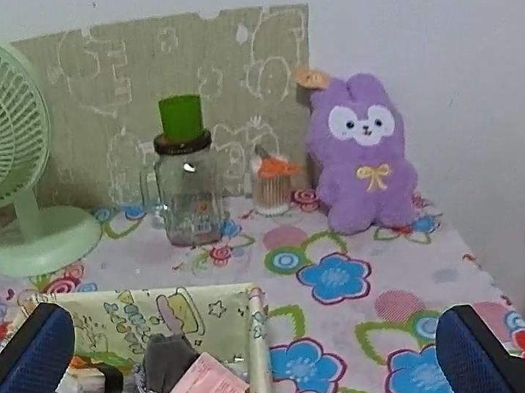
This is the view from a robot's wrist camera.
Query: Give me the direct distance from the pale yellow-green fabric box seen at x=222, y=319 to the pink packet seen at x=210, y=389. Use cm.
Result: They're about 7.5 cm apart.
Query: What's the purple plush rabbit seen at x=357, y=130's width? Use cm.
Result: Around 11.9 cm, I'd say.
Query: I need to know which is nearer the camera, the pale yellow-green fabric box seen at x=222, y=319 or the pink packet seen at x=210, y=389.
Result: Closer: the pink packet
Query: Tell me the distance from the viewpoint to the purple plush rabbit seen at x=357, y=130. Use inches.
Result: It's roughly 23.0 in from the lens.
